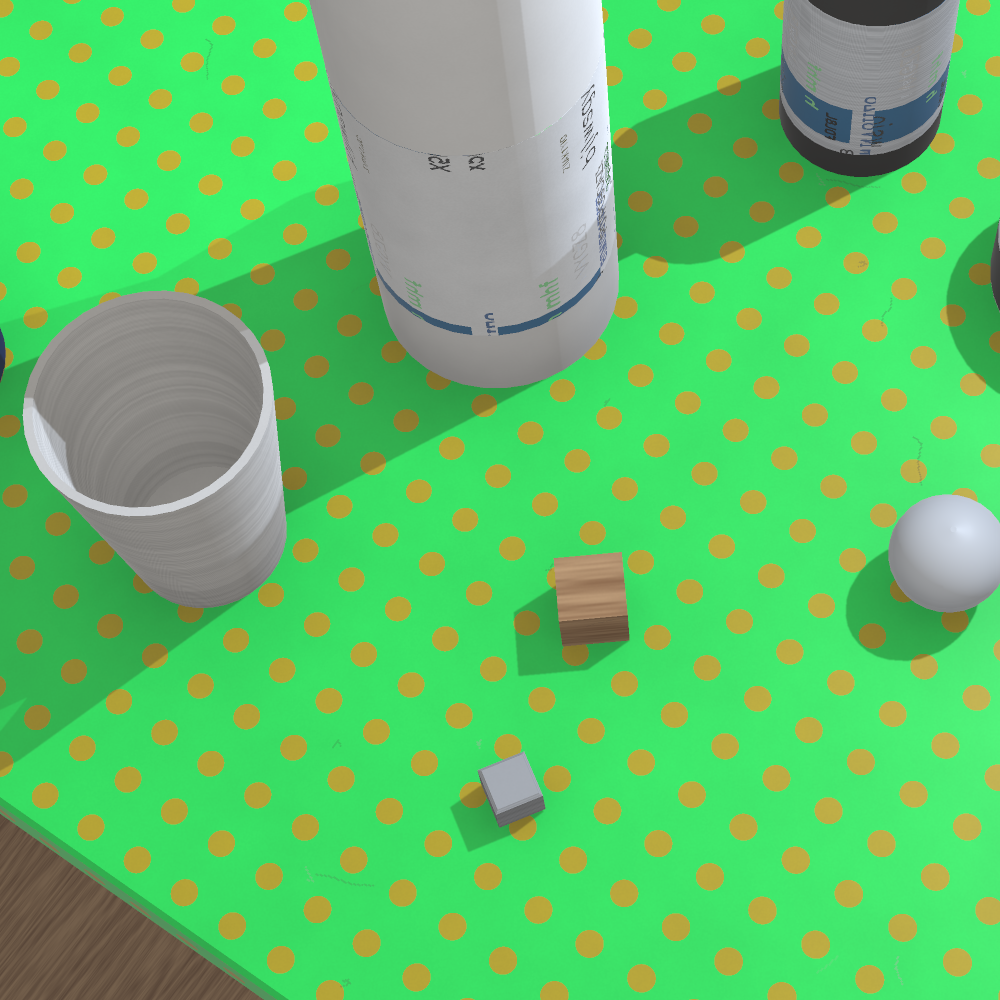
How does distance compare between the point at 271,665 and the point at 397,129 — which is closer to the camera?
the point at 397,129

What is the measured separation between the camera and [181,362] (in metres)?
0.822

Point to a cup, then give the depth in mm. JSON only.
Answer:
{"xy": [165, 438], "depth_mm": 858}

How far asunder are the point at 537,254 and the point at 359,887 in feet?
0.716

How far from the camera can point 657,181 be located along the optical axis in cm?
91.8

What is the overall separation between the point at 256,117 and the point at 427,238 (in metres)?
0.175

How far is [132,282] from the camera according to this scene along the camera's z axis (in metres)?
0.917

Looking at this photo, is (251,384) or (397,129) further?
(251,384)

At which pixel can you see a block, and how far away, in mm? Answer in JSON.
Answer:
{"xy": [511, 789], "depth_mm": 806}

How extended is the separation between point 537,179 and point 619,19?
0.667ft

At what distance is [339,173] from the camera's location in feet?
3.053

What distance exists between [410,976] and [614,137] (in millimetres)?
328

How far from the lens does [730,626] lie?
84.2cm

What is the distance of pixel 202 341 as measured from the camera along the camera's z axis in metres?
0.808

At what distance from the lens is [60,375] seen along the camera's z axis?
0.794 meters

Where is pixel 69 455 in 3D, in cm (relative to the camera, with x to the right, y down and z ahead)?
(-14.2, -1.5, 80.8)

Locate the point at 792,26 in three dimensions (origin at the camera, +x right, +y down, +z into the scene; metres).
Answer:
(0.103, -0.166, 0.858)

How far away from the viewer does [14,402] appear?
90.0 centimetres
